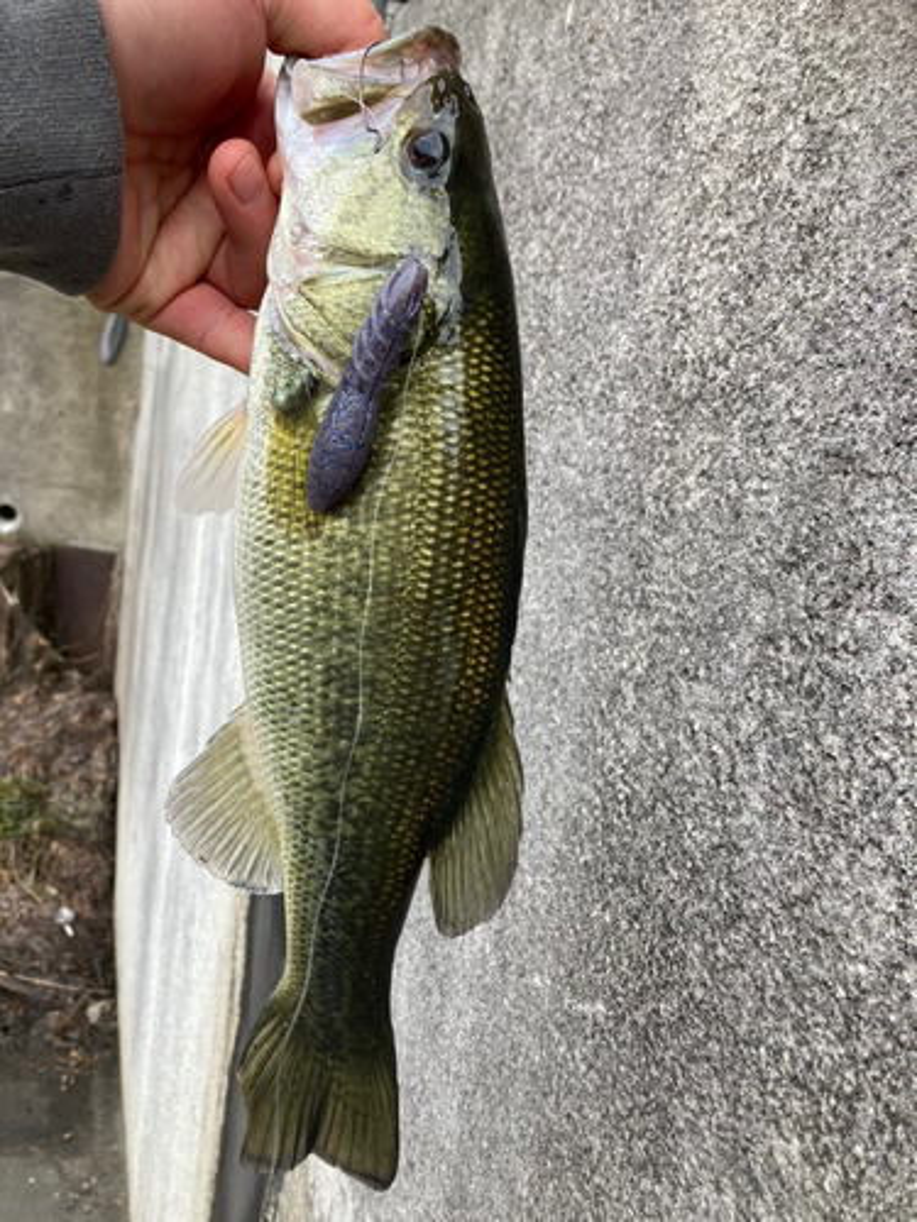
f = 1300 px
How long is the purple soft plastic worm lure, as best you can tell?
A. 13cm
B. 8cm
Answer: B. 8cm
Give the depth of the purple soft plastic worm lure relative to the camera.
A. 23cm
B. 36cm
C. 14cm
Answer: B. 36cm
